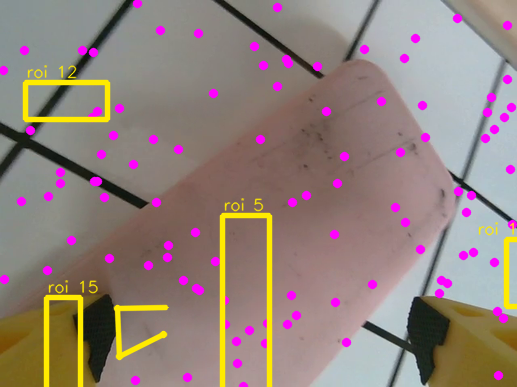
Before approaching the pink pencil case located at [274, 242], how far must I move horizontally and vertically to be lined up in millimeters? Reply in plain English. Roughly 5 mm to the right and 6 mm up.
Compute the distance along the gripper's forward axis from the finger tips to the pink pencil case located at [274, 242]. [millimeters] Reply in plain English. It's 27 mm.
